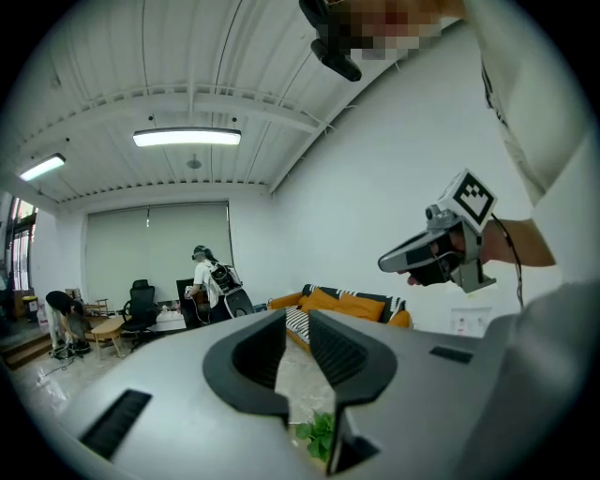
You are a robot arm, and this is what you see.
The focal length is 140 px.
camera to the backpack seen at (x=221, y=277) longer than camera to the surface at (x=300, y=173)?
No.
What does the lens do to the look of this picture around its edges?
Fisheye curve with dark corners
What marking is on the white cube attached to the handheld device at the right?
A black and white square-grid marker
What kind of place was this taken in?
It is a large indoor room with white walls, a ribbed white ceiling and some furniture.
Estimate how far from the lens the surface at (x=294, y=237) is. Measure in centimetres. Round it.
It's 273 centimeters away.
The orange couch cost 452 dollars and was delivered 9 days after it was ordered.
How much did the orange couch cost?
The orange couch cost 452 dollars.
